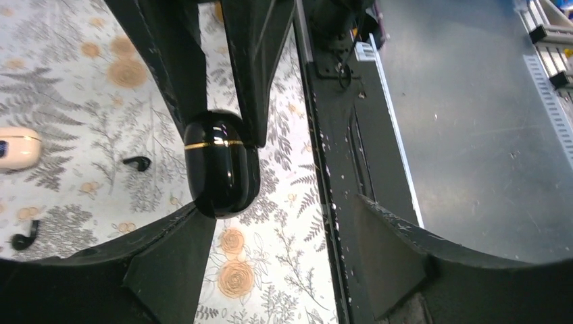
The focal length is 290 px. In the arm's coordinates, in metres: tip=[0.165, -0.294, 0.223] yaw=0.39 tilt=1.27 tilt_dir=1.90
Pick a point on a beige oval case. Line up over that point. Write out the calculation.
Beige oval case: at (20, 141)
Spot straight below the gripper: (247, 246)
Offset right in the image ~ -0.242 m
Offset up in the image ~ 0.093 m
Image right, in the arm's axes = (cos(yaw), sin(yaw)) = (cos(0.39), sin(0.39)) = (0.925, 0.380)
Image up, in the arm's axes = (-sin(yaw), cos(yaw)) = (-0.380, 0.925)
Move = offset right * image right + offset up * image up = -0.242 * (0.925, 0.380) + 0.093 * (-0.380, 0.925) = (-0.259, -0.006) m
New position = tip + move = (0.165, -0.294) + (-0.259, -0.006) = (-0.094, -0.300) m
Distance to move = sqrt((-0.259)**2 + (-0.006)**2) = 0.259 m
Lined up already (within 0.02 m)? 0.259 >= 0.02, so no
